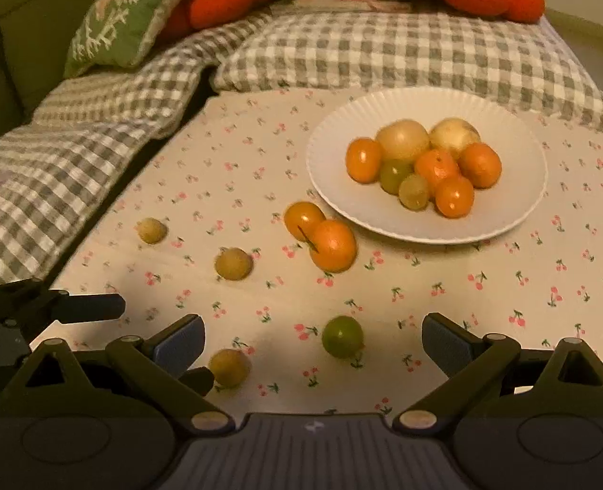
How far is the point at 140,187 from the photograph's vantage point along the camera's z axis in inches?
15.52

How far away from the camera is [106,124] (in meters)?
0.427

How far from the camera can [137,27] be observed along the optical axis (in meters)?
0.445

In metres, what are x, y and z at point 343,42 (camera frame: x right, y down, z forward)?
(0.053, -0.266, 0.410)

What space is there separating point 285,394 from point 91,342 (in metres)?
0.185

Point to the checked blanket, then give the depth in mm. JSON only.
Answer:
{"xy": [55, 179], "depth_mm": 354}

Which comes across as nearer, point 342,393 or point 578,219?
point 342,393

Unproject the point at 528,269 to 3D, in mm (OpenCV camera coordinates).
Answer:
(177, 20, 235)

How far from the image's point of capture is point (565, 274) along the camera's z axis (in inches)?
8.81

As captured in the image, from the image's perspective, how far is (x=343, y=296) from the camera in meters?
0.255

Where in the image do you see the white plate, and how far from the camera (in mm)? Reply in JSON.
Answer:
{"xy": [505, 217], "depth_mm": 221}

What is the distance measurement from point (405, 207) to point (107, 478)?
0.849 feet

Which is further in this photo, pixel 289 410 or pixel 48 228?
pixel 48 228

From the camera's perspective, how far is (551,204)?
0.875 feet

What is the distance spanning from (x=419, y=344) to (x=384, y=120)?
22.4cm

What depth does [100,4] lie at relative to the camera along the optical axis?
1.507ft

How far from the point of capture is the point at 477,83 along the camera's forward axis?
360 millimetres

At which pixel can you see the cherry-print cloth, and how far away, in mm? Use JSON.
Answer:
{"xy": [601, 292], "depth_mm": 205}

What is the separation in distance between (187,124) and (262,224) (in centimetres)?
24.9

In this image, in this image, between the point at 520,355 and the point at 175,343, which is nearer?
the point at 520,355
